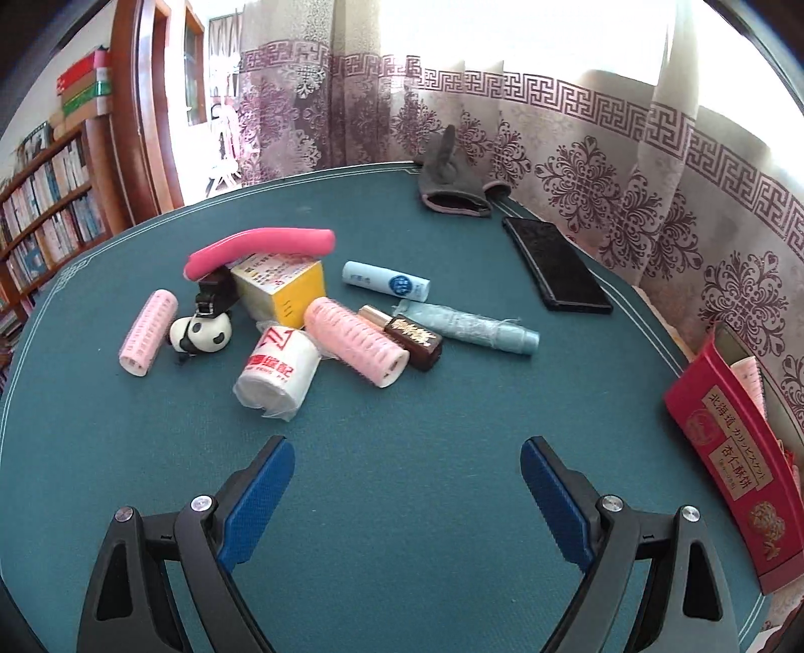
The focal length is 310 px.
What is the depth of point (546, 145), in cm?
31.8
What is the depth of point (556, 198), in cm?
36.8
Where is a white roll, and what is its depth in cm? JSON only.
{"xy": [279, 372], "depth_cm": 14.9}
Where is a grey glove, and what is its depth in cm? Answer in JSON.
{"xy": [450, 176], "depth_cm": 36.6}
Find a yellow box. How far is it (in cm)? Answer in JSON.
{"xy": [282, 292], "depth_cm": 17.8}
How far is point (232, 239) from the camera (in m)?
0.178
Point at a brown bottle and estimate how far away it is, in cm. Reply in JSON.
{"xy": [407, 337], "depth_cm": 19.2}
